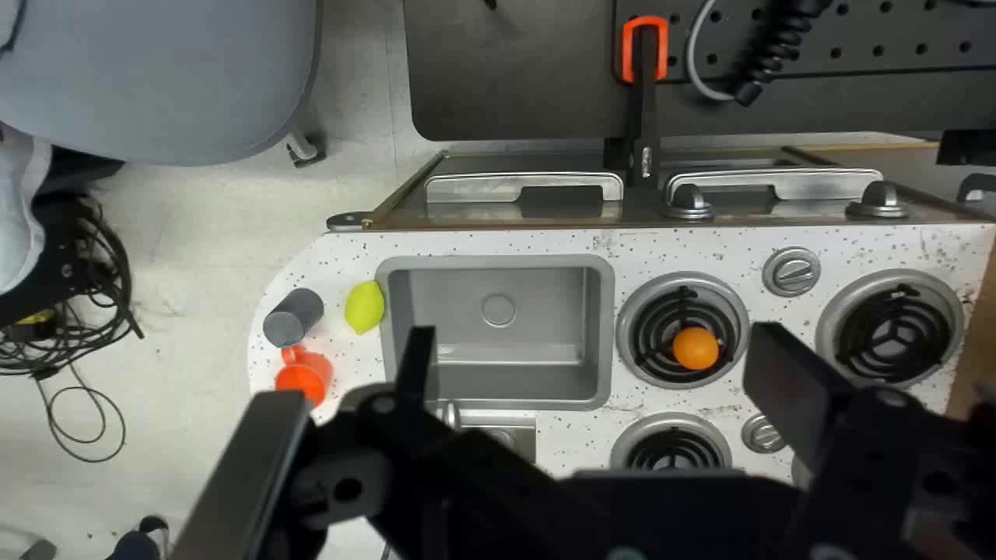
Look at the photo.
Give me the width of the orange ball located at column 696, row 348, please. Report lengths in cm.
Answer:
Maybe 4.7 centimeters.
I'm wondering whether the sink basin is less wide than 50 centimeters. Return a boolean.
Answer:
True
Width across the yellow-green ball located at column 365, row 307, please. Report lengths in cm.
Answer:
Something like 4.2 centimeters.
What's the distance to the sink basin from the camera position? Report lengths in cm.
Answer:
About 60.9 centimeters from the camera.
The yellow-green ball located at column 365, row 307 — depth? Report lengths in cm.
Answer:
The camera is 58.1 centimeters from the yellow-green ball located at column 365, row 307.
